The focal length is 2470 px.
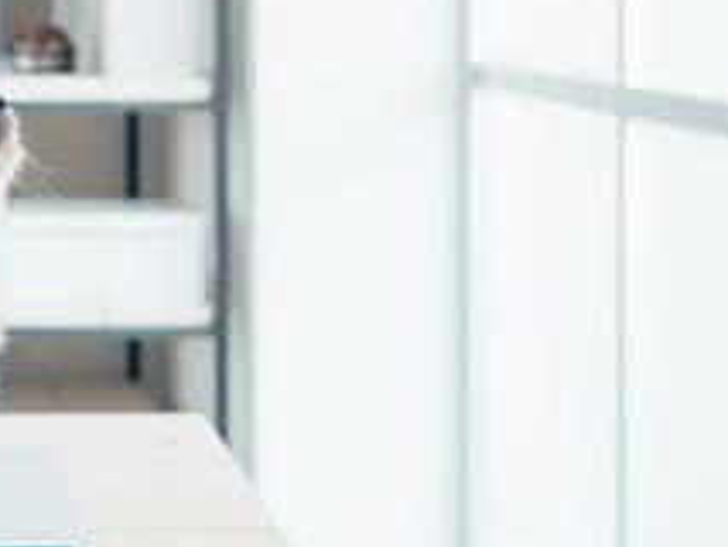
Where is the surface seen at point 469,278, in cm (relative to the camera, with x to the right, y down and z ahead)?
(15, 1, 350)

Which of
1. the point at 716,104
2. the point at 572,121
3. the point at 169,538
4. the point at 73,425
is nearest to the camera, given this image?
the point at 169,538

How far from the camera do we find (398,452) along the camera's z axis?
3.54 metres

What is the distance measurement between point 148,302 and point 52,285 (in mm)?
141

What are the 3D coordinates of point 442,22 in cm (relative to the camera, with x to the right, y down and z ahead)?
(11, -35, 348)

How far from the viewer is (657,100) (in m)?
2.79

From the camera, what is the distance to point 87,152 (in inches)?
178

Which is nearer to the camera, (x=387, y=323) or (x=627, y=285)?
(x=627, y=285)

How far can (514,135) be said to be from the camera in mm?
3408

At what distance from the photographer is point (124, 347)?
4.53 meters

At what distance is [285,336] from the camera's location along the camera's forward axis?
3.49 metres

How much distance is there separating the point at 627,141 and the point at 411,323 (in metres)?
0.68

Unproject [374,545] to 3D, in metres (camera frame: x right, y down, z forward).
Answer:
(0.01, 0.39, 3.56)

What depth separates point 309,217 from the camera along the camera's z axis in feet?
11.4

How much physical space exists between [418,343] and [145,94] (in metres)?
0.53

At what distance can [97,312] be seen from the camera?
3529 millimetres

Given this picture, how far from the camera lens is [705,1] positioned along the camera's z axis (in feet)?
8.86

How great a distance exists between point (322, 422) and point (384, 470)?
114 millimetres

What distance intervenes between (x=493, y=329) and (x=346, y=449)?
272 mm

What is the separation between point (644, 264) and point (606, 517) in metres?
0.35

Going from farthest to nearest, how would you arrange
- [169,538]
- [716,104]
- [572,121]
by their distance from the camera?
[572,121] > [716,104] > [169,538]

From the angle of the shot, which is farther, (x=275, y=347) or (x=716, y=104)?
(x=275, y=347)

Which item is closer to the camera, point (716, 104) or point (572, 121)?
point (716, 104)
